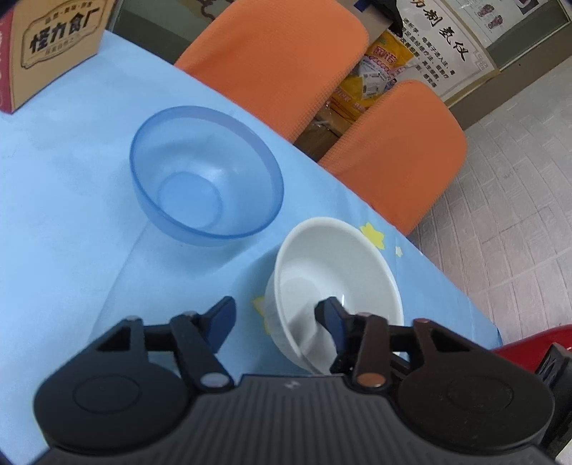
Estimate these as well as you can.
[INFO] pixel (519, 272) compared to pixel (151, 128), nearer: Pixel (151, 128)
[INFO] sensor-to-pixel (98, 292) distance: 11.4 cm
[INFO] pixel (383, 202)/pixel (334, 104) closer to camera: Pixel (383, 202)
